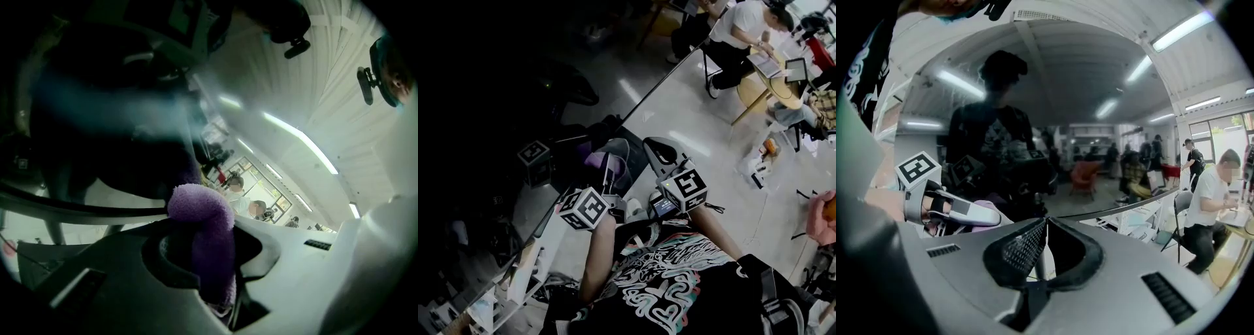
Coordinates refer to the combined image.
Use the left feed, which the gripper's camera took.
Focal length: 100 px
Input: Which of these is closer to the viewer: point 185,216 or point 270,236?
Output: point 270,236
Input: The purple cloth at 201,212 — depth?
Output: 7.7 cm
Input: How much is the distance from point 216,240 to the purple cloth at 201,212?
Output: 2.6 cm
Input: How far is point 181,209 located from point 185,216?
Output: 0.7 cm
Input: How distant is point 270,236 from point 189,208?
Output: 6.6 cm
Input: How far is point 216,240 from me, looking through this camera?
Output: 6.8 cm
